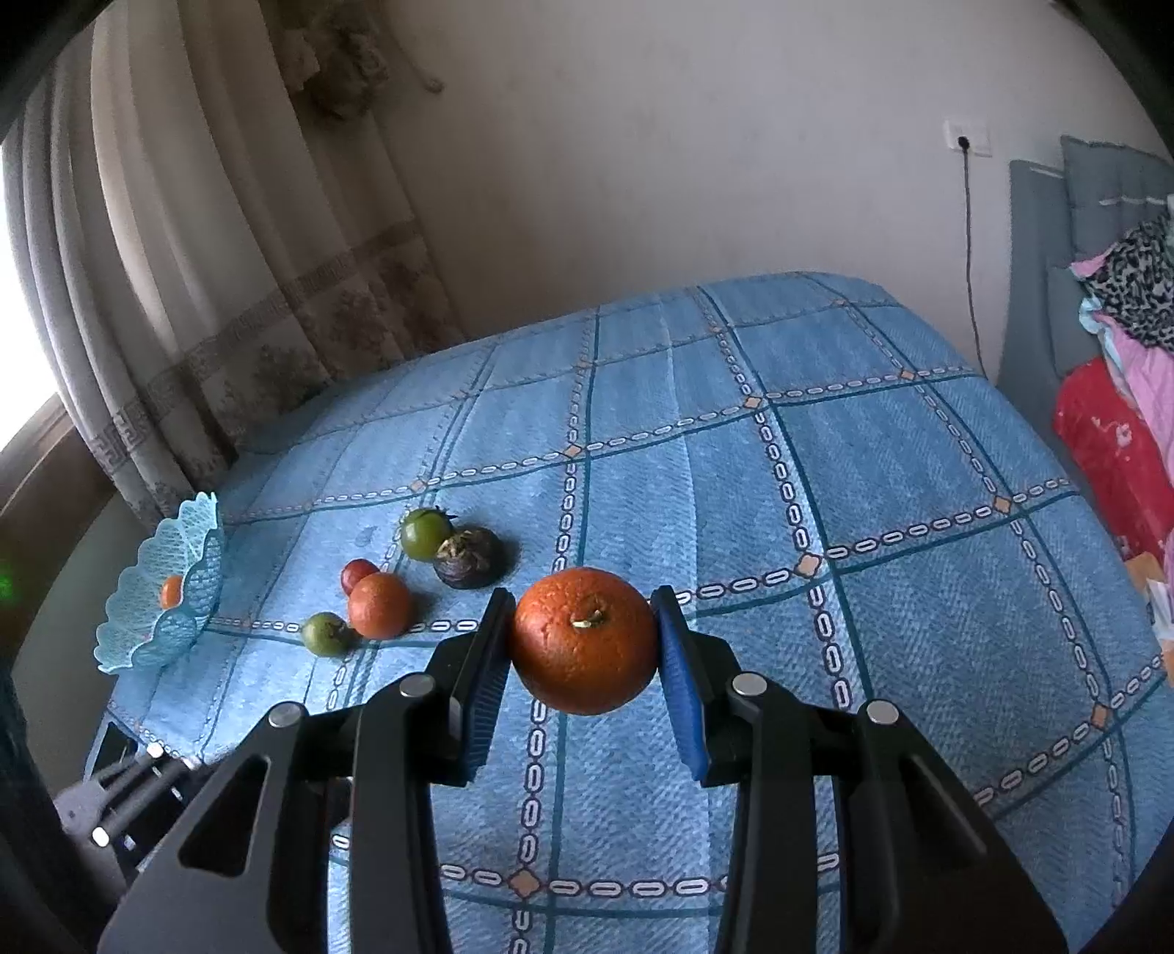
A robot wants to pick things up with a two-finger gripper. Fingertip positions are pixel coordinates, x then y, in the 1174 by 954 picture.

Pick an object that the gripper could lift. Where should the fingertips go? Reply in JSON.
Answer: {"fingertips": [[353, 645], [426, 587]]}

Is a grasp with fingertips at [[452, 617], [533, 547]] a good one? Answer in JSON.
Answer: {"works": false, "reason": "slips"}

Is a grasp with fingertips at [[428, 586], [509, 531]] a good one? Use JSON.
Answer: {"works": true}

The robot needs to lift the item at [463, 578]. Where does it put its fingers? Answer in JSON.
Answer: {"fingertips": [[438, 602], [514, 534]]}

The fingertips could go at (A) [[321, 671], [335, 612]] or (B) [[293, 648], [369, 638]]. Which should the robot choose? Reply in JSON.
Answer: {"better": "A", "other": "blocked"}

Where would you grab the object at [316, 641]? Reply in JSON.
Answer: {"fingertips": [[321, 671], [336, 611]]}

